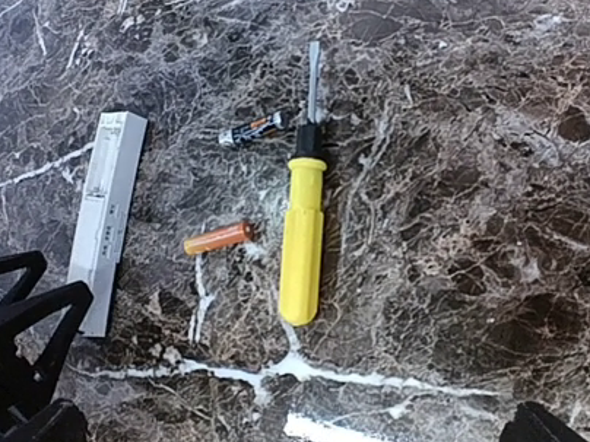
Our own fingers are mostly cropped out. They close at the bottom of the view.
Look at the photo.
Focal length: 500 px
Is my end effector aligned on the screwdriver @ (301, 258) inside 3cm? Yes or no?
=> no
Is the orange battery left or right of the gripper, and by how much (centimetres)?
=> Roughly 3cm left for the orange battery.
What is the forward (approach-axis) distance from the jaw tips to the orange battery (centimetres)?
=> Still 17cm.
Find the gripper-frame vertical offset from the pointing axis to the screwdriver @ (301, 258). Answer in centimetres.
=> Shift 5cm down.
